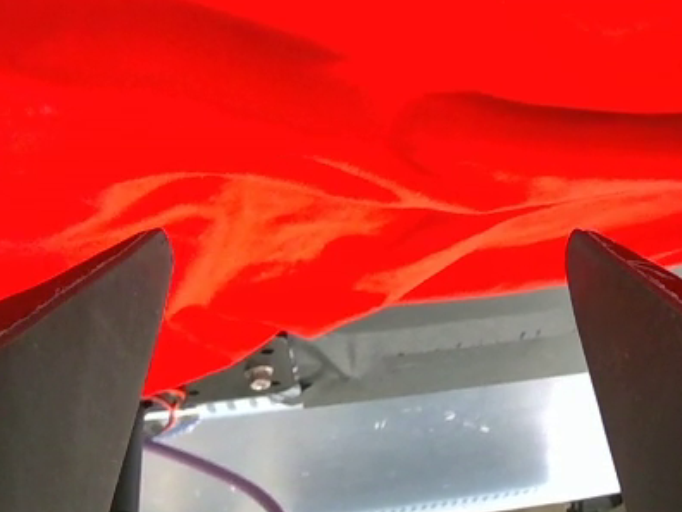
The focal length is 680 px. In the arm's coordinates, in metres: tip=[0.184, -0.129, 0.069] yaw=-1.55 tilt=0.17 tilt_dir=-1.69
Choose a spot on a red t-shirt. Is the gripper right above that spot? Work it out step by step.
Red t-shirt: pixel (378, 18)
Going straight down, the gripper lands at: (335, 85)
Error right in the image ≈ 0.011 m
Error up in the image ≈ 0.020 m
Image right, in the arm's axes = (cos(yaw), sin(yaw)) = (cos(-1.55), sin(-1.55)) = (0.021, -1.000)
Image up, in the arm's axes = (-sin(yaw), cos(yaw)) = (1.000, 0.021)
Move = error right × image right + error up × image up = 0.011 × (0.021, -1.000) + 0.020 × (1.000, 0.021) = (0.020, -0.011) m
New position = tip + move = (0.184, -0.129) + (0.020, -0.011) = (0.204, -0.140) m
Distance to move = √(0.020² + (-0.011)²) = 0.023 m
Lined up (within 0.02 m)? 0.023 ≥ 0.02, so no
